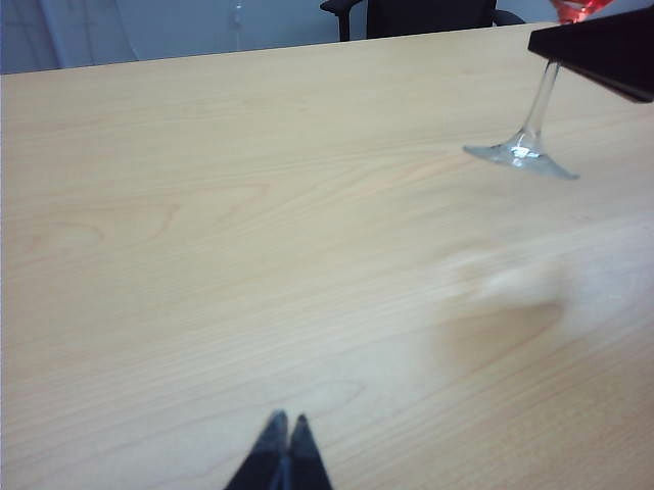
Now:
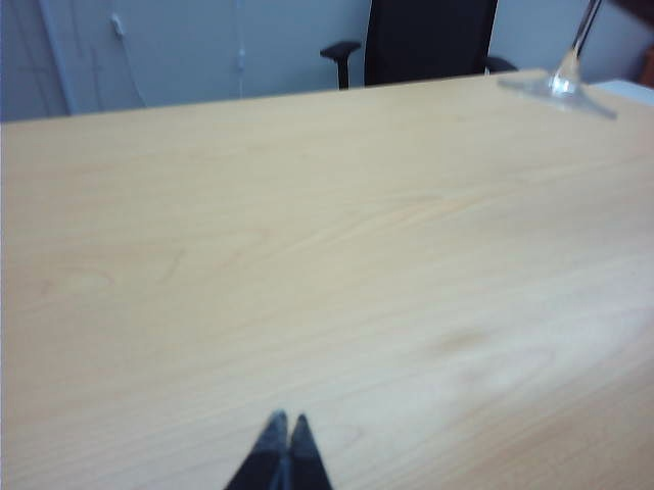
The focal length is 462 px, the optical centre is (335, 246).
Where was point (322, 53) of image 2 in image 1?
[322, 6]
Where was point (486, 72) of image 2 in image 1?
[493, 25]
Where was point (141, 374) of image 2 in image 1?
[135, 329]
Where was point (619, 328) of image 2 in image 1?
[631, 282]
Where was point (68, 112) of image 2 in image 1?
[59, 66]
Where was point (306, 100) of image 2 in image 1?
[304, 50]
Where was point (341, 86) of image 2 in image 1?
[342, 39]
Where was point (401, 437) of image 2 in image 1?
[403, 392]
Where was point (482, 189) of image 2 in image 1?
[490, 142]
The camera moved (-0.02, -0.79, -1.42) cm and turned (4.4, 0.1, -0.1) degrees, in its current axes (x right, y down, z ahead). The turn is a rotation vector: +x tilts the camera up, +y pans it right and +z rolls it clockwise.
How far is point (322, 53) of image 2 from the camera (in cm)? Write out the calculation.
Same point in image 1: (322, 6)
Lens distortion: small
Without the rotation = (322, 6) rotated by (-4.4, -0.1, 0.1) degrees = (322, 49)
Parallax in y = 49 - 53 = -4 px, too small to triangulate
Depth ≈ 165.5 cm
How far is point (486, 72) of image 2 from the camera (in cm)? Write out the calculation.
Same point in image 1: (493, 25)
Lens distortion: small
Without the rotation = (493, 25) rotated by (-4.4, -0.1, 0.1) degrees = (487, 68)
Parallax in y = 68 - 72 = -4 px, too small to triangulate
Depth ≈ 156.1 cm
